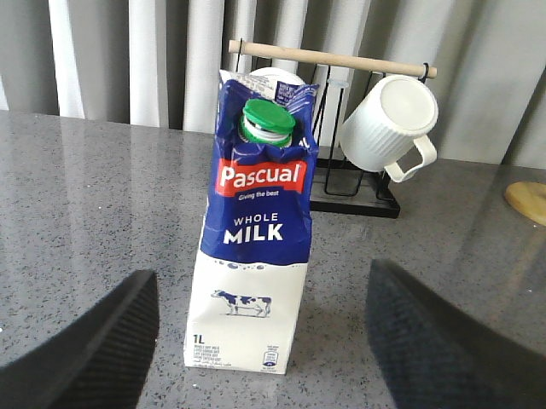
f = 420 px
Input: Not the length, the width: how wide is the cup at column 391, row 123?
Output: 10 cm
